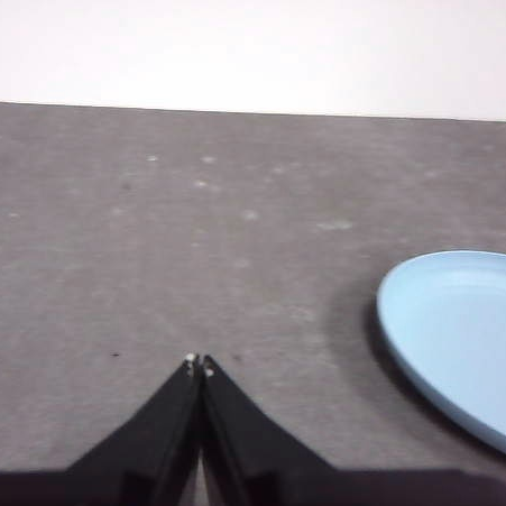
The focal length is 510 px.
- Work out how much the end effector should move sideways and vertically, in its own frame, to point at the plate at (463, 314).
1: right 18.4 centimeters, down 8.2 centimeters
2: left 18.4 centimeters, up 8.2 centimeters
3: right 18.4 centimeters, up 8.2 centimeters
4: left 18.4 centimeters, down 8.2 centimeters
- 1
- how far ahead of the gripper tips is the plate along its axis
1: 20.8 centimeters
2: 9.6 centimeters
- 1
